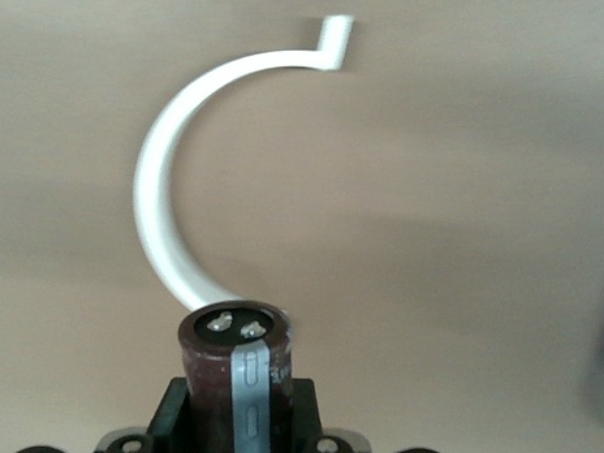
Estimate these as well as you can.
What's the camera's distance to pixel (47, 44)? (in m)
I'd estimate 0.265 metres.

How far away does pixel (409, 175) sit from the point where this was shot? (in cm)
Somewhere near 28.6 centimetres.

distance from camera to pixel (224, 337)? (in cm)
About 12.4 centimetres.

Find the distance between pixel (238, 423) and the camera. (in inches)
4.9 inches.

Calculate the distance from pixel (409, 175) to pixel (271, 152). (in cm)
It comes to 7.8 centimetres.

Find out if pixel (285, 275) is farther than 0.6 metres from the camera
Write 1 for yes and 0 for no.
0

